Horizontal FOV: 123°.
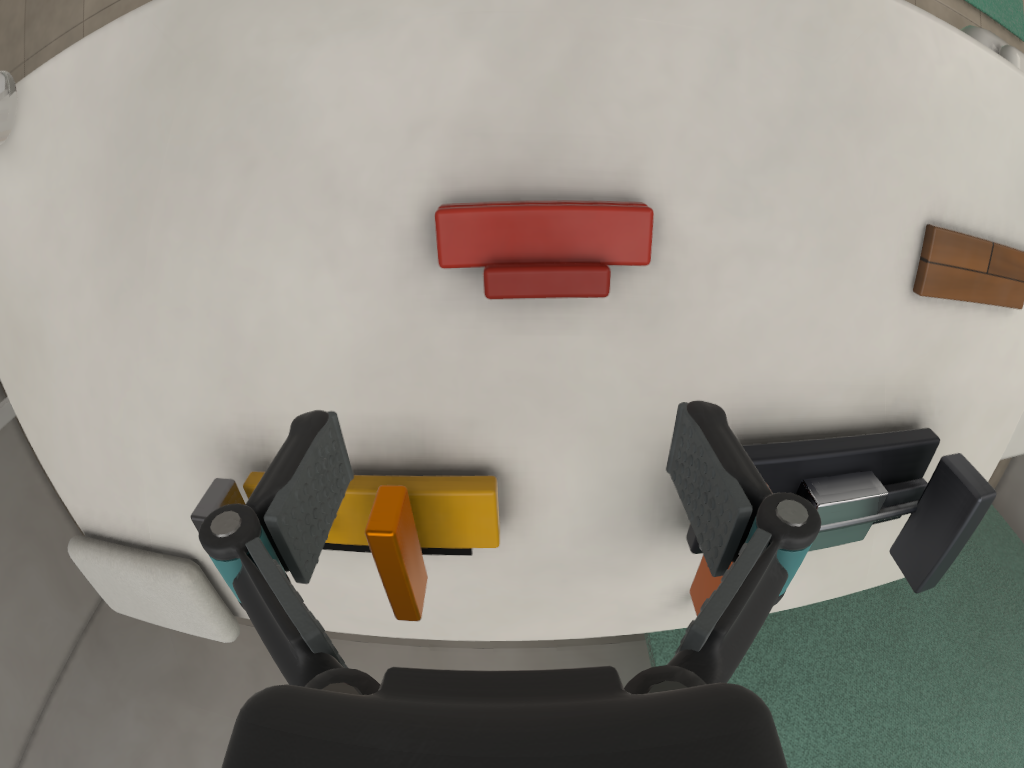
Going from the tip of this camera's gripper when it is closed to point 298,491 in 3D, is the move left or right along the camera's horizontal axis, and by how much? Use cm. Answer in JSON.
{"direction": "left", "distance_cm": 4.9}

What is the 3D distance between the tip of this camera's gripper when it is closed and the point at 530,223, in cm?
12.0

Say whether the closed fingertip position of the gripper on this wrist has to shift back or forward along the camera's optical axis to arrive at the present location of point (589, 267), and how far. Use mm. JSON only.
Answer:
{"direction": "forward", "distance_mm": 78}

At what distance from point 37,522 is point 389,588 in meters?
2.294

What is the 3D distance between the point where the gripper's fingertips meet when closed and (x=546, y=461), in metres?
0.179

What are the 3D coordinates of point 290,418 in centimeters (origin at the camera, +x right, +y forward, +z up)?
(-14.8, 29.3, -2.3)

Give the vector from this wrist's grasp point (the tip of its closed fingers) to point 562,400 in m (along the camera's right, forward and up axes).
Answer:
(0.032, 0.150, 0.006)

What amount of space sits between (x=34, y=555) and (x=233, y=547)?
241.7cm

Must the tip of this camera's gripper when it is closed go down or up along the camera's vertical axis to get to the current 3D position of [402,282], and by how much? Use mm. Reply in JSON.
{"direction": "up", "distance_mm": 71}

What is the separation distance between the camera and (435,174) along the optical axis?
220 millimetres

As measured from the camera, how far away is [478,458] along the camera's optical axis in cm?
30.8

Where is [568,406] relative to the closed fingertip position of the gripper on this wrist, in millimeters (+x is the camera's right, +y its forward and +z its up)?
(36, 153, 3)

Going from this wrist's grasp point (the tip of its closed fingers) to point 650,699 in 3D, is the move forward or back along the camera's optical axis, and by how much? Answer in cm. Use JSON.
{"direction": "back", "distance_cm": 8.8}

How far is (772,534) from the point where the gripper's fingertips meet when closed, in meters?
0.076

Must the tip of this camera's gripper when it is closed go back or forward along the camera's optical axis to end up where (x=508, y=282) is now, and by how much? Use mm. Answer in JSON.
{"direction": "forward", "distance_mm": 81}

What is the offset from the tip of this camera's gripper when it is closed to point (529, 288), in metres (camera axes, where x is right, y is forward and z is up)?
(0.009, 0.082, 0.061)

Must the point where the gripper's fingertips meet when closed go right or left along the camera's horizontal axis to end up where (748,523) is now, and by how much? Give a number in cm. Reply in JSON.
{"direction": "right", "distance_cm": 5.6}

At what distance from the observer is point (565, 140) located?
21.2 centimetres

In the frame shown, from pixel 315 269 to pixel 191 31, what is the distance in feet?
0.544

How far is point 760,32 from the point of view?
17.5 centimetres
